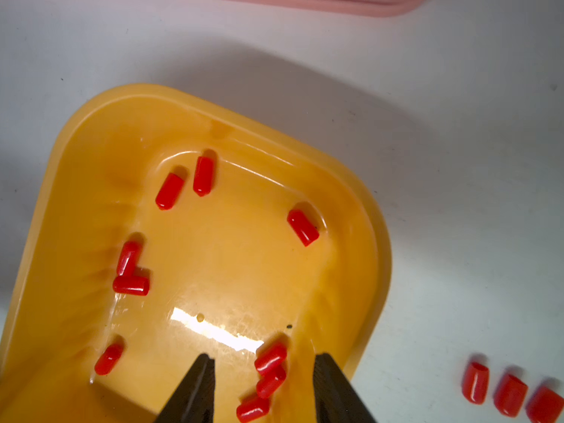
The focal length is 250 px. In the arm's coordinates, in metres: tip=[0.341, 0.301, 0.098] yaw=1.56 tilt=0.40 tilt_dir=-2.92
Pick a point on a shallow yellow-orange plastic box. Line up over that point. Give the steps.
Shallow yellow-orange plastic box: at (241, 286)
Going straight down, the gripper lands at: (273, 290)
Error right in the image ~ -0.022 m
Error up in the image ~ 0.002 m
Image right, in the arm's axes = (cos(yaw), sin(yaw)) = (cos(1.56), sin(1.56)) = (0.011, 1.000)
Image up, in the arm's axes = (-sin(yaw), cos(yaw)) = (-1.000, 0.011)
Move = error right * image right + error up * image up = -0.022 * (0.011, 1.000) + 0.002 * (-1.000, 0.011) = (-0.002, -0.022) m
New position = tip + move = (0.341, 0.301) + (-0.002, -0.022) = (0.339, 0.279) m
Length of the move = sqrt((-0.002)**2 + (-0.022)**2) = 0.022 m
Already lined up (within 0.02 m)? 0.022 >= 0.02, so no
